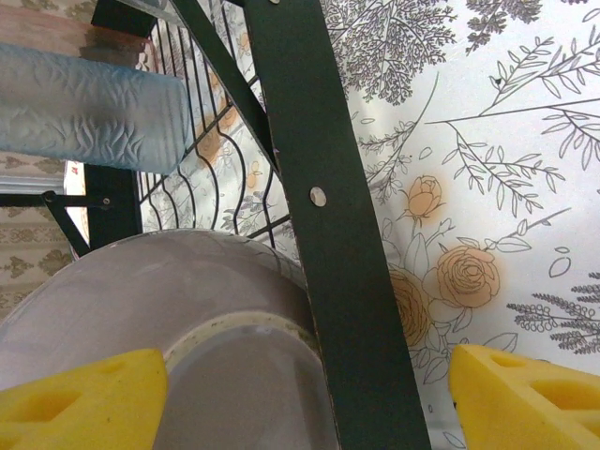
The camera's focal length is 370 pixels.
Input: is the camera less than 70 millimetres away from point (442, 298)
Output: No
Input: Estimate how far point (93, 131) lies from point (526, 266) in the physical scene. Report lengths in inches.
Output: 10.6 inches
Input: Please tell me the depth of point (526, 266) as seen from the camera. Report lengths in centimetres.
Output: 13.7 centimetres
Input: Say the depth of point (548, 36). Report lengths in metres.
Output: 0.130 metres
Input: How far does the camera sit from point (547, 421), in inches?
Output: 2.3 inches
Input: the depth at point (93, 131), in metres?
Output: 0.253 metres
